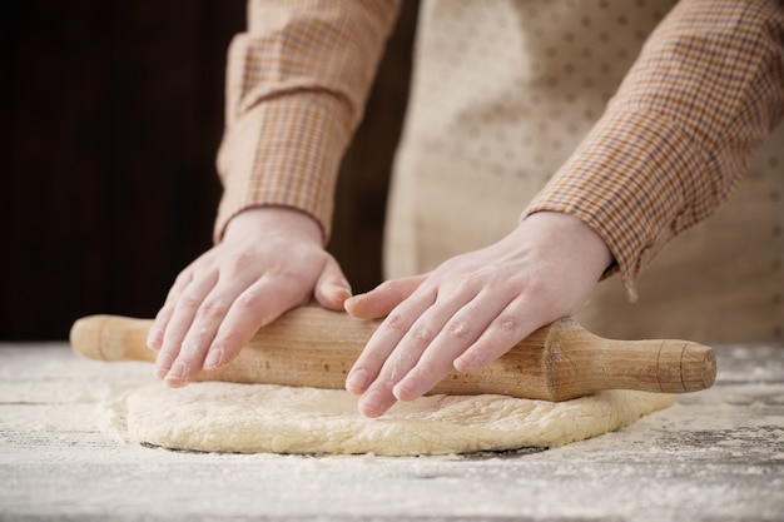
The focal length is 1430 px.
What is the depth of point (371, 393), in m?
0.851
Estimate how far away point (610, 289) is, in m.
1.290
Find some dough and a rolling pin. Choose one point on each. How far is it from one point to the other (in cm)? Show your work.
Dough: pixel (365, 435), depth ≈ 82.9 cm
Rolling pin: pixel (516, 371), depth ≈ 89.5 cm
Difference in the image plane ≈ 9.9 cm
Depth difference = 89.5 − 82.9 = 6.6 cm
Straight-line distance = √(difference in the image plane² + depth difference²) = √(9.9² + 6.6²) = 11.9 cm
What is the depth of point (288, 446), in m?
0.832
